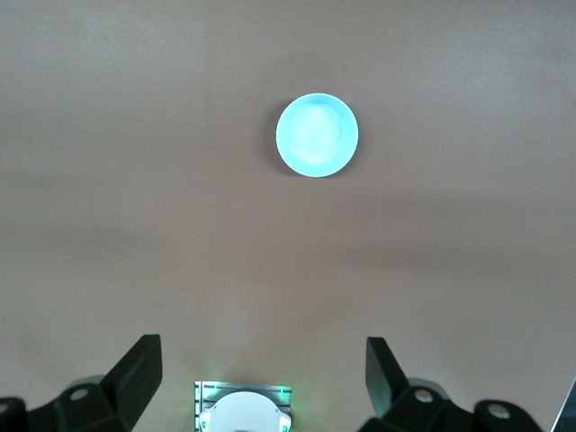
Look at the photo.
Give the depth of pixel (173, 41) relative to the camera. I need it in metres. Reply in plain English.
Relative to the camera, pixel (173, 41) sits at a depth of 0.504m.
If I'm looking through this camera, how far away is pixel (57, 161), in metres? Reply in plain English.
The distance from the camera to pixel (57, 161) is 0.554m.
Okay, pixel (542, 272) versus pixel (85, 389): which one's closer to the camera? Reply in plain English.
Between pixel (85, 389) and pixel (542, 272), the nearer to the camera turns out to be pixel (85, 389).
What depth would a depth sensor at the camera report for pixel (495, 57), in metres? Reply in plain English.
In this image, the depth of pixel (495, 57) is roughly 0.515m.
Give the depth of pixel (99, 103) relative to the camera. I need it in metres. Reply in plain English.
The scene depth at pixel (99, 103) is 0.528m.
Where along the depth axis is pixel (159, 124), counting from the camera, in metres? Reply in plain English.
By my estimate, pixel (159, 124) is 0.539m from the camera.
